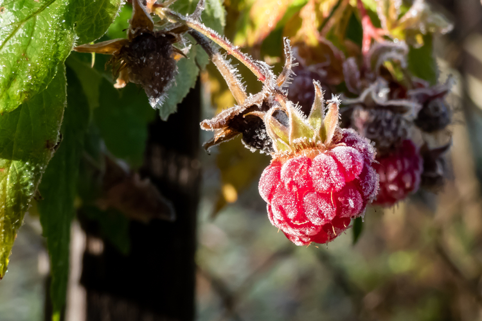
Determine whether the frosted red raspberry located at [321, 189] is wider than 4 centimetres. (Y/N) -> N
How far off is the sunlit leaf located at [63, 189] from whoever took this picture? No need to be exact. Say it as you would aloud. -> thirteen centimetres
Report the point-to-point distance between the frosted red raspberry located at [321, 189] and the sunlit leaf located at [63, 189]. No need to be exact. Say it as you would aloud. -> five centimetres
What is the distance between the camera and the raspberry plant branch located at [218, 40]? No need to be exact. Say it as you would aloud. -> eleven centimetres
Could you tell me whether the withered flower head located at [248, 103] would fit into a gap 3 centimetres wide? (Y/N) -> Y
